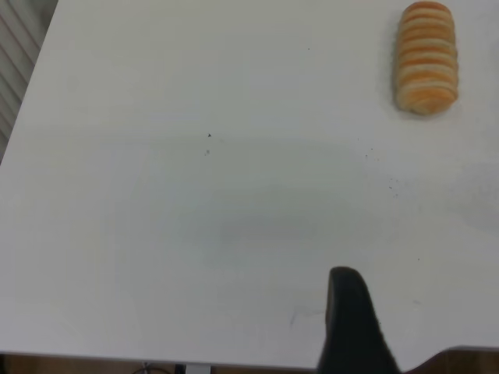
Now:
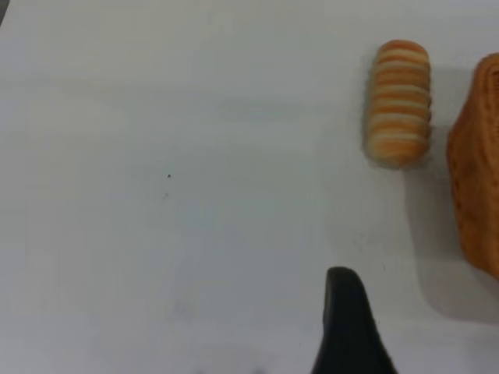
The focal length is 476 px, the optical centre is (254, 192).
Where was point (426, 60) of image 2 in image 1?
[450, 18]
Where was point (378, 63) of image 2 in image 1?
[403, 23]
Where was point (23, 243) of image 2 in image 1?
[78, 198]
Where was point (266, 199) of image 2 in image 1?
[301, 153]
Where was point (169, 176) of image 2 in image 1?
[209, 135]
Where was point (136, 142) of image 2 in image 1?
[177, 108]
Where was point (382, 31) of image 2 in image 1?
out of view
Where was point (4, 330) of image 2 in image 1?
[62, 275]
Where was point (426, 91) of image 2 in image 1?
[453, 45]
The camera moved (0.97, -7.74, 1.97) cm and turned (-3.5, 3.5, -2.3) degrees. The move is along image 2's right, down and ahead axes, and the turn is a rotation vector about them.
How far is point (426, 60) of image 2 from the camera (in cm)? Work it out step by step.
Same point in image 1: (450, 18)
Lens distortion: small
With the camera's turn undone = (450, 18) rotated by (3.5, -3.5, 2.3) degrees = (428, -4)
Parallax in y = -4 - 60 = -64 px
Pixels from centre = -4 - 192 = -196 px
Depth = (focal length * move down - pixels from centre * move ahead) / parallax = (476 * (-7.74) - (-196) * 1.97) / (-64) = (-3684.24 - (-386.12)) / (-64) = -3298.12 / (-64) = 51.5 cm
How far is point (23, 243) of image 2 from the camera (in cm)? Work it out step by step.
Same point in image 1: (78, 198)
Lens distortion: small
With the camera's turn undone = (78, 198) rotated by (3.5, -3.5, 2.3) degrees = (44, 161)
Parallax in y = 161 - 243 = -82 px
Pixels from centre = 161 - 192 = -31 px
Depth = (focal length * move down - pixels from centre * move ahead) / parallax = (476 * (-7.74) - (-31) * 1.97) / (-82) = (-3684.24 - (-61.07)) / (-82) = -3623.17 / (-82) = 44.2 cm
